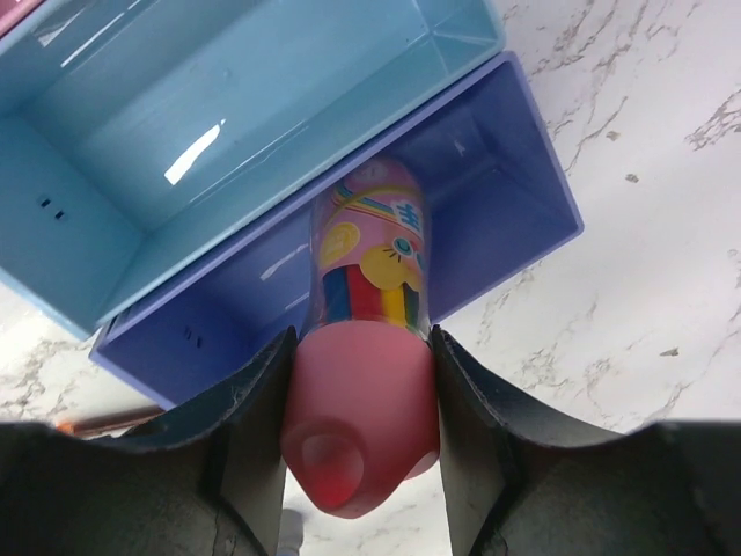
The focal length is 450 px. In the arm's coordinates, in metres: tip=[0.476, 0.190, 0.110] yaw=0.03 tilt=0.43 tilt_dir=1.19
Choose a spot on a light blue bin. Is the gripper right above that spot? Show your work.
Light blue bin: pixel (163, 121)
Where the gripper would land: (362, 342)
Error right in the image ≈ -0.069 m
Error up in the image ≈ 0.059 m
Image right, in the arm's axes = (cos(yaw), sin(yaw)) = (cos(0.03), sin(0.03)) = (1.000, 0.030)
Image up, in the arm's axes = (-sin(yaw), cos(yaw)) = (-0.030, 1.000)
Move = error right · image right + error up · image up = -0.069 · (1.000, 0.030) + 0.059 · (-0.030, 1.000) = (-0.071, 0.057) m
New position = tip + move = (0.476, 0.190) + (-0.071, 0.057) = (0.405, 0.247) m
Distance to move = √((-0.071)² + 0.057²) = 0.091 m
Lined up (within 0.02 m)? 0.091 ≥ 0.02, so no
